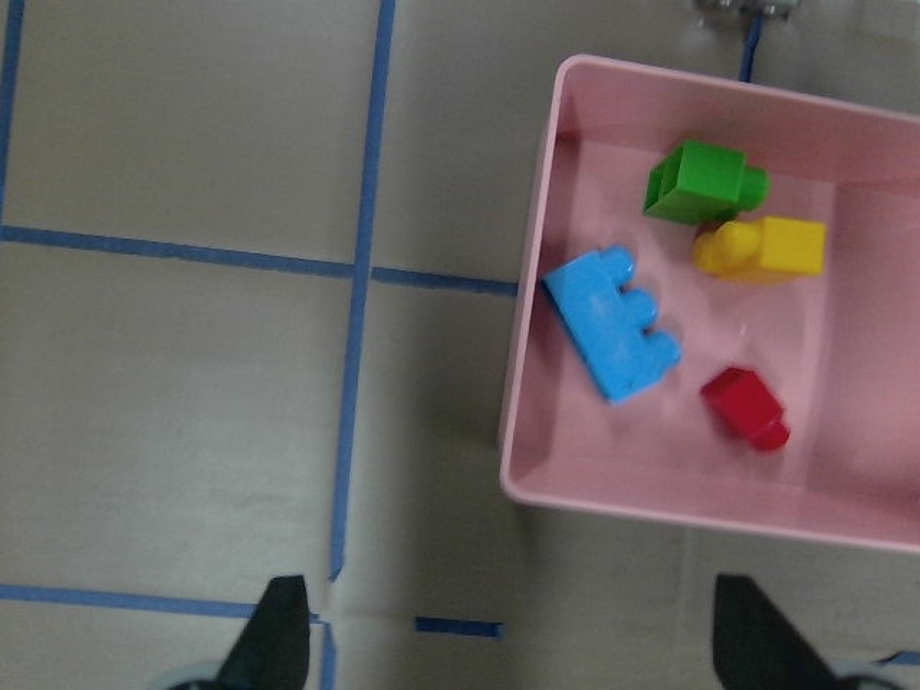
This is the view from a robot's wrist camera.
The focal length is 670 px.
The width across the red block near column 736, row 394 works out to 3.3 centimetres.
At full length, the red block near column 736, row 394 measures close to 5.8 centimetres.
The scene depth at the box near column 831, row 338 is 46.3 centimetres.
